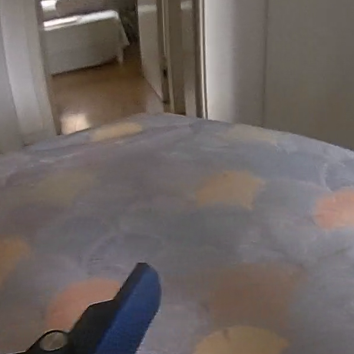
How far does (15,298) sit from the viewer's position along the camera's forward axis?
0.703 ft

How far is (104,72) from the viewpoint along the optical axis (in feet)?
11.095

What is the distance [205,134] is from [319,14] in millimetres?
513

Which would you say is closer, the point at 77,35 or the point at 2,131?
the point at 2,131

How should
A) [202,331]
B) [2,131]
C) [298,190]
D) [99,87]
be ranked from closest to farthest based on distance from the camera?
[202,331] → [298,190] → [2,131] → [99,87]

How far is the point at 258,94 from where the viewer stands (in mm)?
1063

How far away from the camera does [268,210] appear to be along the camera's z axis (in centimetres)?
25.3

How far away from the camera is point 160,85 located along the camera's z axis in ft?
8.418

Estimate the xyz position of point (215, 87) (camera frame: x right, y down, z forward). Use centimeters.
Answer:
(10.5, -25.8, 102.4)

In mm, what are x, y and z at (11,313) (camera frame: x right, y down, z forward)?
(-111, 84, 204)

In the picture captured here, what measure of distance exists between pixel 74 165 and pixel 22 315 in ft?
0.517

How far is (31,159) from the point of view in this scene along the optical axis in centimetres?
35.0

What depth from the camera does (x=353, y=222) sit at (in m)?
0.231

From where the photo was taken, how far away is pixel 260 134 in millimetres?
337

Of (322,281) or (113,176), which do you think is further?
(113,176)

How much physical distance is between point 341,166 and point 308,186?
0.139 ft

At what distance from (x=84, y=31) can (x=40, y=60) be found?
1.502 m

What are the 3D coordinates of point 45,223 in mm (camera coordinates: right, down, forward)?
(-105, 35, 270)

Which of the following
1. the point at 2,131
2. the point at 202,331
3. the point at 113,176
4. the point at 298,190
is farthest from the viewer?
the point at 2,131

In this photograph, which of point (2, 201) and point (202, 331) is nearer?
point (202, 331)

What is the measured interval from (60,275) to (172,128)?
0.623 ft

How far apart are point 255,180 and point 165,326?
0.466 feet

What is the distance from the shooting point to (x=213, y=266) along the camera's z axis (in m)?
0.219
